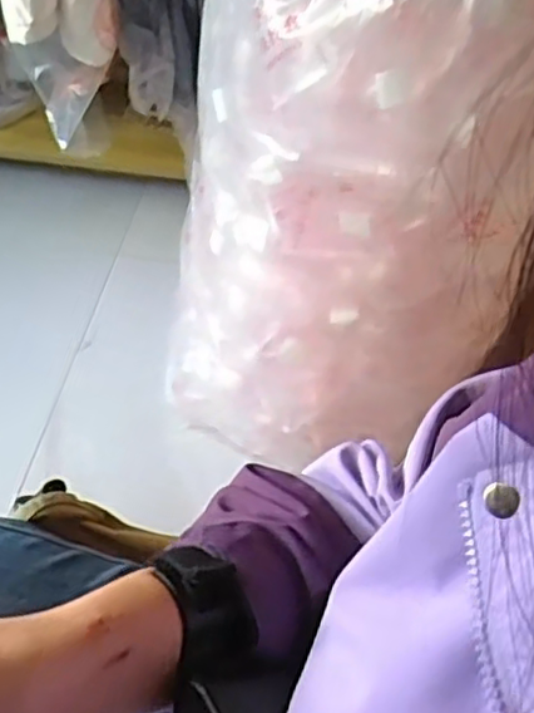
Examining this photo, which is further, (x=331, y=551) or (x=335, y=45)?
(x=335, y=45)

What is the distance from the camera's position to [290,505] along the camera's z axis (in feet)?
1.31

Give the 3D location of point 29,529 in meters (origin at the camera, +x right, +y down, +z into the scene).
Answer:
(-0.157, 0.114, 0.528)

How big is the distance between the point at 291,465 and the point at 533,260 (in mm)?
416

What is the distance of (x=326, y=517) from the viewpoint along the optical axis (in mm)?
405

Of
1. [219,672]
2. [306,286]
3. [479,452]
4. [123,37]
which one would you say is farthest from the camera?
[123,37]

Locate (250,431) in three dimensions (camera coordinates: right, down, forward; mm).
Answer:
(-22, 97, 1052)

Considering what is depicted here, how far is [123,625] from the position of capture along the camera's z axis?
32.0cm

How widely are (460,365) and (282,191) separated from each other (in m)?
0.30

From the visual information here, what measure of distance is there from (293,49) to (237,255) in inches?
9.69

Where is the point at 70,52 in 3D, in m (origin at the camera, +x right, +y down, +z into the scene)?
(-0.291, -0.451, 1.169)

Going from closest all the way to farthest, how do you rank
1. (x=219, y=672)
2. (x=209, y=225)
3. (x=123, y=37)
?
(x=219, y=672), (x=209, y=225), (x=123, y=37)

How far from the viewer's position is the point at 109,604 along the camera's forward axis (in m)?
0.33

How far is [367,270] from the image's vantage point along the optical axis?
0.82 m

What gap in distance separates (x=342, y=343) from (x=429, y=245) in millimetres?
171

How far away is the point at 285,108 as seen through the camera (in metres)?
0.75

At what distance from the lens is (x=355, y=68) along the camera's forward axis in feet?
2.22

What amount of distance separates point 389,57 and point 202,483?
67.8 cm

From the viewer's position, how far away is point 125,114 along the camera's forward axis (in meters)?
1.69

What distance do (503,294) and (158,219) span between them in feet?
2.93

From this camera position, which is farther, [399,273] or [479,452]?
[399,273]

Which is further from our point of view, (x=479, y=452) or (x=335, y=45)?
(x=335, y=45)

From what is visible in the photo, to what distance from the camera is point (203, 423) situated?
3.897 ft
